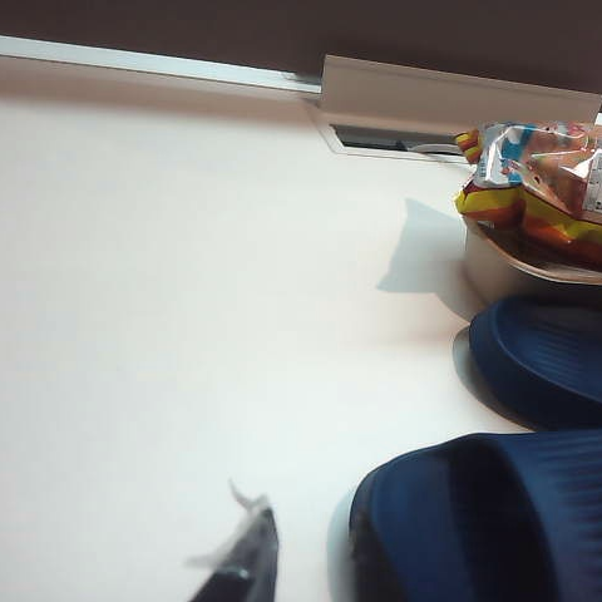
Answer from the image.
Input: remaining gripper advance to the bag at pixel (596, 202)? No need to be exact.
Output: approximately 10 in
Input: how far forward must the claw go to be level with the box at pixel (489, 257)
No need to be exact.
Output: approximately 10 in
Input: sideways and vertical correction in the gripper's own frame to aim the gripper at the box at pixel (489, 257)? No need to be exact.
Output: right: 3 in, then down: 3 in
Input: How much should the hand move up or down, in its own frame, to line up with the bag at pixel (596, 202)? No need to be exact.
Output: down: 1 in
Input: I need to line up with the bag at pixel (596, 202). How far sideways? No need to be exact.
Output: right: 5 in
